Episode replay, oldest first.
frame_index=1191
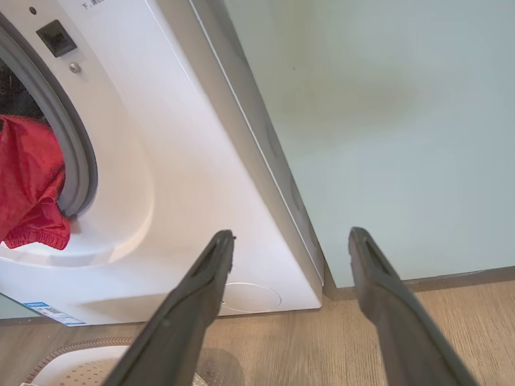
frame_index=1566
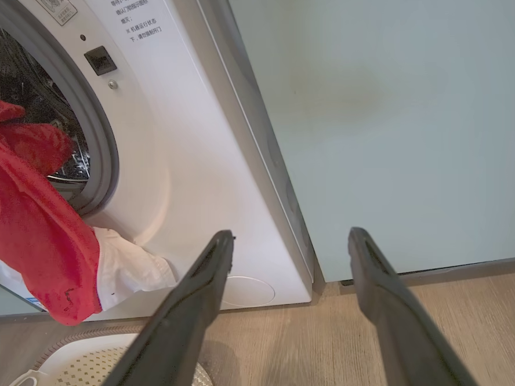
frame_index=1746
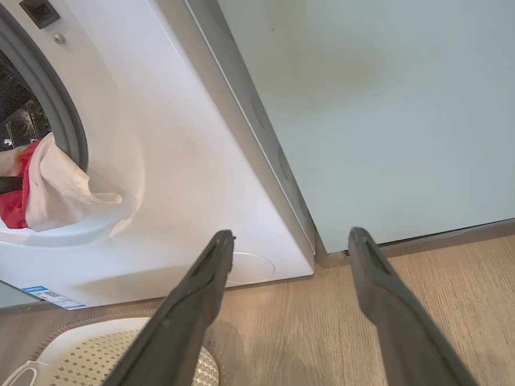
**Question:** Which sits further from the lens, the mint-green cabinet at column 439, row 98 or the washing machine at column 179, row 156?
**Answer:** the washing machine

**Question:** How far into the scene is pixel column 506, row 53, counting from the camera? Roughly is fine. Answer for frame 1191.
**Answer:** 173 mm

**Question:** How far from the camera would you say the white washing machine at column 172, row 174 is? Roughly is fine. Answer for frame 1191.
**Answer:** 287 mm

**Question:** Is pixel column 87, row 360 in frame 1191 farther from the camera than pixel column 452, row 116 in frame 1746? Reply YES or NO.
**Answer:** YES

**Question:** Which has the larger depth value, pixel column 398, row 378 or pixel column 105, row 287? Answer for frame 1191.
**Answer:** pixel column 105, row 287

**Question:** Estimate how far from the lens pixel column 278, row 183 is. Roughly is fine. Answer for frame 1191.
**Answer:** 291 mm

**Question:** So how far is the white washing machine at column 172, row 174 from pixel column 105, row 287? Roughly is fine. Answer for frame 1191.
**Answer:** 322 mm

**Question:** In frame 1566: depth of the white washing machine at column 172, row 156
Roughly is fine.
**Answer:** 319 mm

